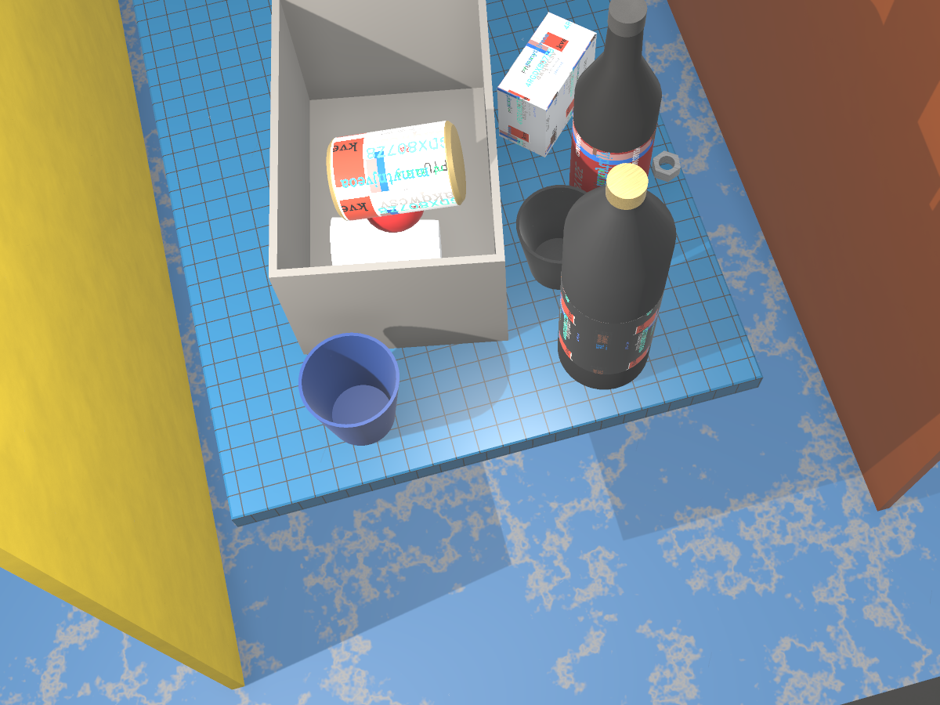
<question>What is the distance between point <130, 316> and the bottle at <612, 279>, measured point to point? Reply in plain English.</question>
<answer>The vector from point <130, 316> to the bottle at <612, 279> has a length of 0.98 m.</answer>
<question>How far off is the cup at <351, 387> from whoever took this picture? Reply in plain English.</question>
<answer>The camera is separated from the cup at <351, 387> by 1.14 m.</answer>
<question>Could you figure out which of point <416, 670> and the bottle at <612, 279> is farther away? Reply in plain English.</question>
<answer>Measured from the camera, the farther of point <416, 670> and the bottle at <612, 279> is point <416, 670>.</answer>
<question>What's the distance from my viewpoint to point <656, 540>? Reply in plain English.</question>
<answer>The distance between the lens and point <656, 540> is 1.87 m.</answer>
